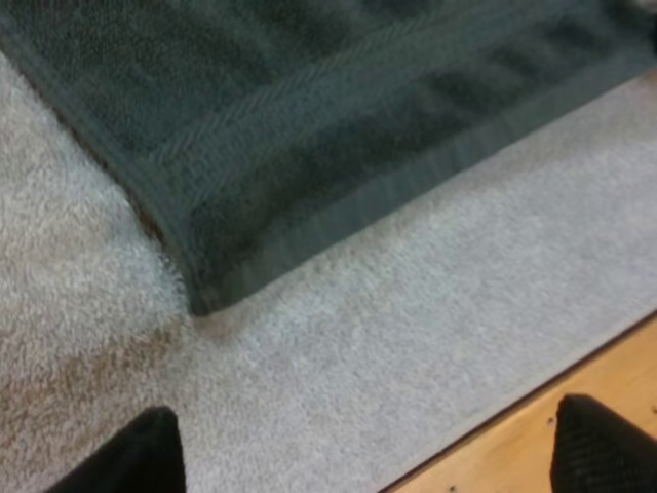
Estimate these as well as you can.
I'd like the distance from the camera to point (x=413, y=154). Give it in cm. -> 28.2 centimetres
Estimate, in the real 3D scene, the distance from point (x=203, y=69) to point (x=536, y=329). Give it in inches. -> 8.1 inches
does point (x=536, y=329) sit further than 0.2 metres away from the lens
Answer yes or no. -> yes
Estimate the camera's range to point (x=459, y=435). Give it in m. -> 0.300 metres
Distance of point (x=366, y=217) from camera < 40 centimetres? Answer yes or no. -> yes
